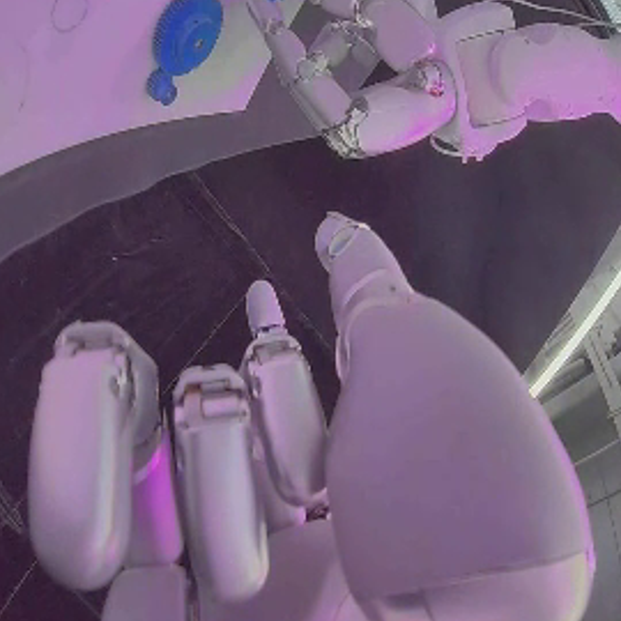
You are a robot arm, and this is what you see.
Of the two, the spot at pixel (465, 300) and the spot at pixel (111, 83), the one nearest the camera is the spot at pixel (111, 83).
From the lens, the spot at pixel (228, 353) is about 85 cm away.
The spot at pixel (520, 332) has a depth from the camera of 95 cm.
